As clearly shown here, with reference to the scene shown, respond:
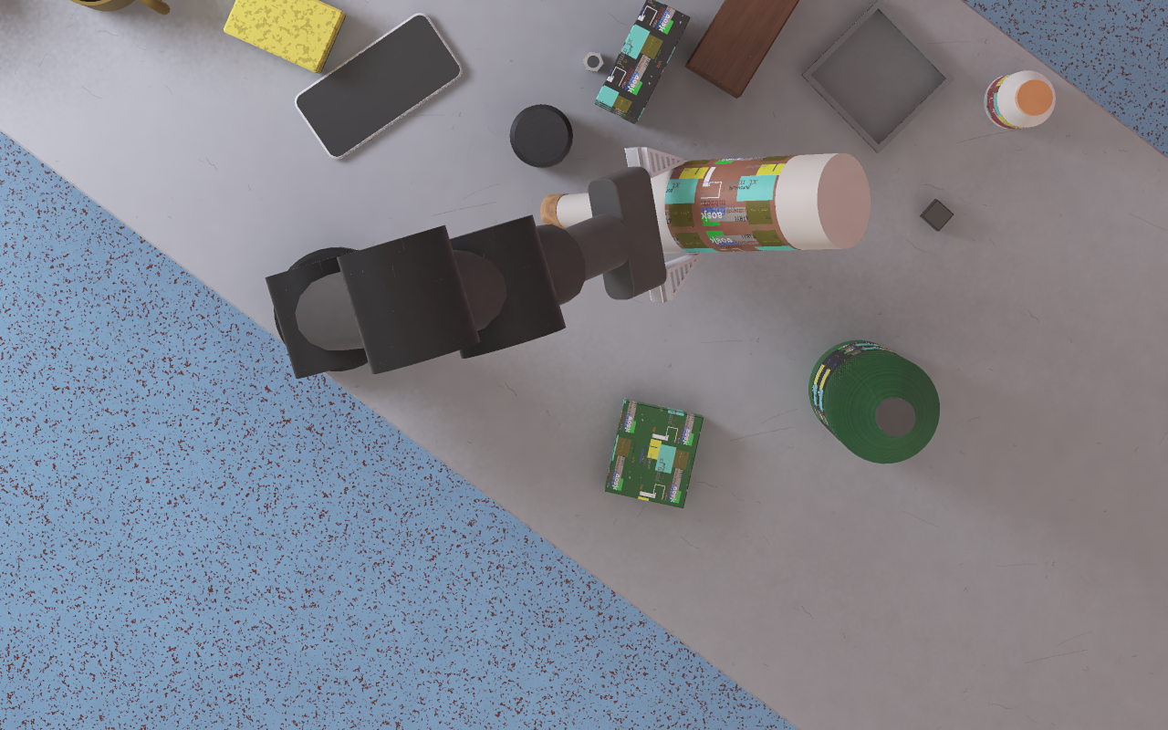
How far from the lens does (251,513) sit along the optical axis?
3.274m

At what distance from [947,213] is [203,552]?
3.541 feet

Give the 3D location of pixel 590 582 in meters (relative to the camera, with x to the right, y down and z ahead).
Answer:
(0.008, 0.244, 3.281)

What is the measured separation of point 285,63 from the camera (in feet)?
8.479

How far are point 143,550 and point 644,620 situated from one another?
56.6cm

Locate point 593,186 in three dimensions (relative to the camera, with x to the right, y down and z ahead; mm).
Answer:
(8, -142, 2330)

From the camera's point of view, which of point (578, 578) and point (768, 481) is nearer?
point (768, 481)

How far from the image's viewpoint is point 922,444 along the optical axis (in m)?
2.368

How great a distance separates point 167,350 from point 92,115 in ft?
2.318

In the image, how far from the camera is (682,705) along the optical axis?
3.290 metres

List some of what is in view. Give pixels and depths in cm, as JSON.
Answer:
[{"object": "box", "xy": [653, 453], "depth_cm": 257.8}, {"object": "phone", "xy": [378, 86], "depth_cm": 257.8}]

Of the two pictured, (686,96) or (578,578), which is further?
(578,578)

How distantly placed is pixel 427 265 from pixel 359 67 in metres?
0.510

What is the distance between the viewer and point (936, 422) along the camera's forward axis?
236.9 cm

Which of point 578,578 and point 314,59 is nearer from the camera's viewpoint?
point 314,59

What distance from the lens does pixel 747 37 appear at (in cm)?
252.1

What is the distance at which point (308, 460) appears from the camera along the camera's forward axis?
3271mm

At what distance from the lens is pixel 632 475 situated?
8.463ft
